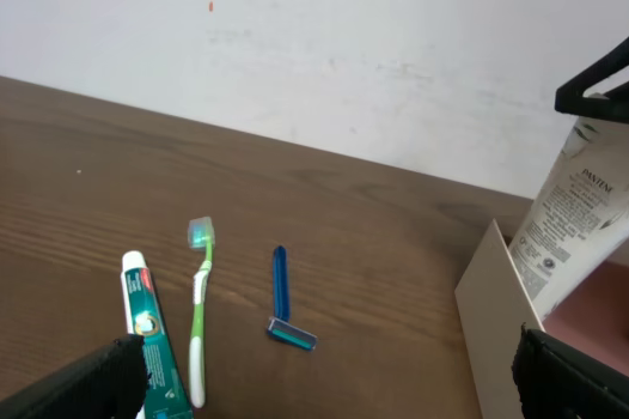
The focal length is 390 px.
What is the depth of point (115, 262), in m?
0.329
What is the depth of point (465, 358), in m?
0.324
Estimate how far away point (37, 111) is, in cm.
52.2
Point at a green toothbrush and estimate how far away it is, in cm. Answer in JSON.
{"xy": [199, 229], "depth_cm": 37.0}
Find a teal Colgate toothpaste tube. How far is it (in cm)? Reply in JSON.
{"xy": [168, 412], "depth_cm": 23.1}
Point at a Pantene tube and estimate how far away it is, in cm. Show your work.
Position in the image: (622, 169)
Edges: (555, 163), (625, 239)
Size in the image = √((625 - 555)² + (239 - 163)²) = 103 px
Real size ≈ 6.2 cm
Depth = focal length · real size / size in the image = 390 · 6.2 / 103 = 23.5 cm
